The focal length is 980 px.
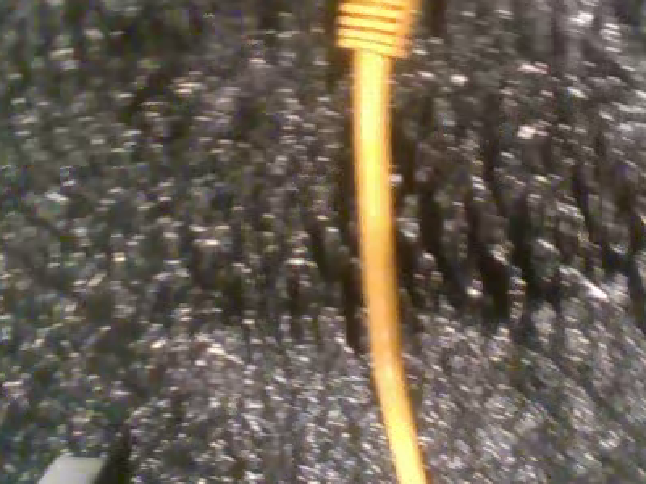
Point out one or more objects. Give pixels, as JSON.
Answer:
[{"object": "cable", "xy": [373, 257]}]

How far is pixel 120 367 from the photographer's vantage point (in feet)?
0.69

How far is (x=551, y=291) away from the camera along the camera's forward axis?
20.4 cm

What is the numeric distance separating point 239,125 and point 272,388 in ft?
0.19

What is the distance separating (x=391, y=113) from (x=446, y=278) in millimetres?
37

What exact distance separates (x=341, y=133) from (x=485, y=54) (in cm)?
3.2

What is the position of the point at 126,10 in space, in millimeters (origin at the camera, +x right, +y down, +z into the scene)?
(-36, -43, 186)

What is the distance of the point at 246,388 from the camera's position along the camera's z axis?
21.1cm

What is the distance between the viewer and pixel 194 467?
21.7 cm

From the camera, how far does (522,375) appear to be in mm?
211

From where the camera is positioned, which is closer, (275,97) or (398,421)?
(275,97)

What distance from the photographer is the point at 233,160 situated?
19.5 cm

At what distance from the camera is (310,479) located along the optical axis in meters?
0.22

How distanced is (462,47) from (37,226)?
9.0cm

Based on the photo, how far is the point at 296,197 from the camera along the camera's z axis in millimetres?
197

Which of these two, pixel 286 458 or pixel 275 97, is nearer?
pixel 275 97

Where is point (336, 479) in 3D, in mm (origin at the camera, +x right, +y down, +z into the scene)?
(3, 53, 218)
